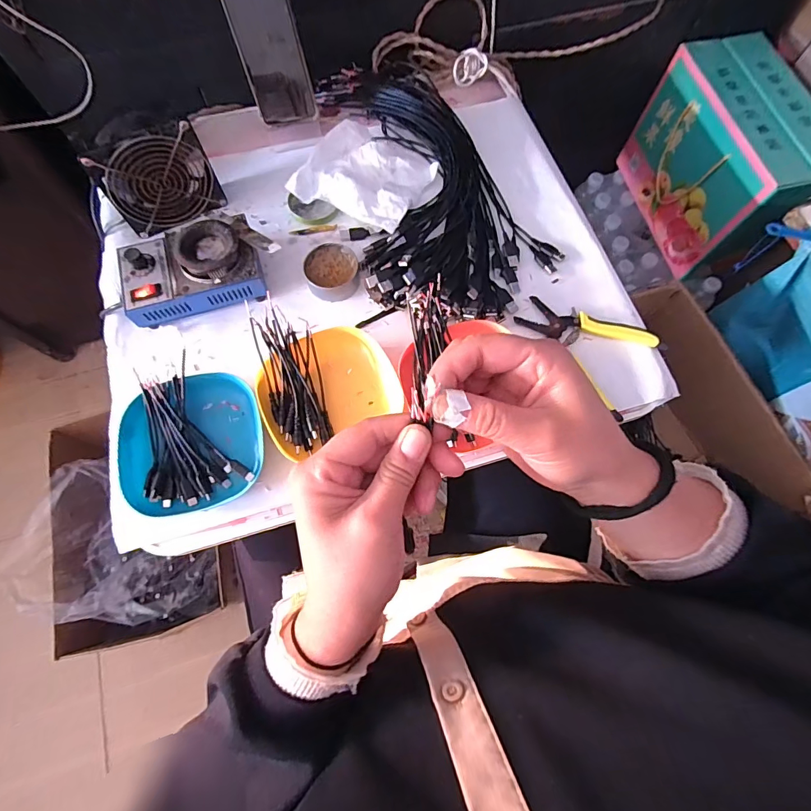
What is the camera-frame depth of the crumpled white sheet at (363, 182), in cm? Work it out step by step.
Edges: (321, 138), (423, 203)
Actual size across the line of sight ≈ 15.8 cm
Apparent size = √((423 - 321)² + (203 - 138)²) = 121 px
Focal length ≈ 430 px
Depth = focal length · actual size / apparent size = 430 · 15.8 / 121 = 56.1 cm
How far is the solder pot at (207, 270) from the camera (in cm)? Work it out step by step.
Edges: (120, 288), (277, 246)
Actual size across the line of sight ≈ 18.9 cm
Apparent size = √((277 - 120)² + (288 - 246)²) = 163 px
Depth = focal length · actual size / apparent size = 430 · 18.9 / 163 = 49.9 cm
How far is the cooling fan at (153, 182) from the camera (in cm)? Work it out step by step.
Edges: (123, 116), (178, 227)
Actual size across the line of sight ≈ 14.5 cm
Apparent size = √((178 - 123)² + (227 - 116)²) = 124 px
Depth = focal length · actual size / apparent size = 430 · 14.5 / 124 = 50.3 cm
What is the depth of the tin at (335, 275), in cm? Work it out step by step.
Edges: (331, 243), (331, 302)
Actual size across the line of sight ≈ 7.1 cm
Apparent size = 302 - 243 = 59 px
Depth = focal length · actual size / apparent size = 430 · 7.1 / 59 = 51.7 cm
